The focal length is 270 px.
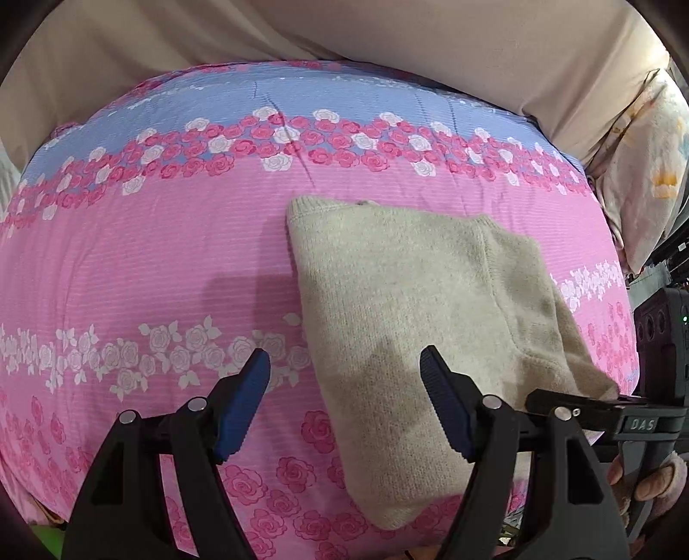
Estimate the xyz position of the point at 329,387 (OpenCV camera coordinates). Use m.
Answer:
(-0.009, 0.065, 0.161)

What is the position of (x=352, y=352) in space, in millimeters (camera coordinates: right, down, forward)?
(5, 41, 161)

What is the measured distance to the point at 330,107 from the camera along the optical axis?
0.328m

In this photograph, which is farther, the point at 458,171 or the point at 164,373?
the point at 458,171

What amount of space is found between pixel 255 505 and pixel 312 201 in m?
0.263

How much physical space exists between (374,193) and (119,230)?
288 millimetres

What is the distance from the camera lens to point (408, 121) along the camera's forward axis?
1.146ft

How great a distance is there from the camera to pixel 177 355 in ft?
0.599

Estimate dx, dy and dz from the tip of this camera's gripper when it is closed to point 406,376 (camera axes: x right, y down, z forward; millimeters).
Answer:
(38, 20, 21)

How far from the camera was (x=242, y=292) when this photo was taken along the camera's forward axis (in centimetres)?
21.2

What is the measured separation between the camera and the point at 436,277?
7.70 inches

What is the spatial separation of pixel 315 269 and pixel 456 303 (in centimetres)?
10.9

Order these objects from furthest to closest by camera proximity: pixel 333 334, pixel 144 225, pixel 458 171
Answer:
pixel 458 171
pixel 144 225
pixel 333 334

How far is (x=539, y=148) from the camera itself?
0.422 m

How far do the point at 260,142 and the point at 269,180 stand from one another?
0.071 metres

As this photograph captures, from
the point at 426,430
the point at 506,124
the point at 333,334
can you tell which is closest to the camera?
the point at 426,430

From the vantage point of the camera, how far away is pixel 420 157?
1.052 ft

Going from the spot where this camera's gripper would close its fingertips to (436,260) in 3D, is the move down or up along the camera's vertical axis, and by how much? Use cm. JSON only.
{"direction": "up", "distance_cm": 5.5}

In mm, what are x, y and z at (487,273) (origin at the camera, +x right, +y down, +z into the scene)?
(127, -12, 210)

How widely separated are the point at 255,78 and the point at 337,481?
570 millimetres

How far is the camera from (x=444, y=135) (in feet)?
1.166

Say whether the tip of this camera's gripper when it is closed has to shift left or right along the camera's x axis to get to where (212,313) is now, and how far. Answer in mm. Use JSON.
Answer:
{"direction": "left", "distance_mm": 109}

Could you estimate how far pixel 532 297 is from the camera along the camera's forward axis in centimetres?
20.9

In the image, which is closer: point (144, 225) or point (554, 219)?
point (144, 225)

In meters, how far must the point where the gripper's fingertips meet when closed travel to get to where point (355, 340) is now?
0.034

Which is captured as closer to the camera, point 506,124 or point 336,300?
point 336,300

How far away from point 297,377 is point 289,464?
73 mm
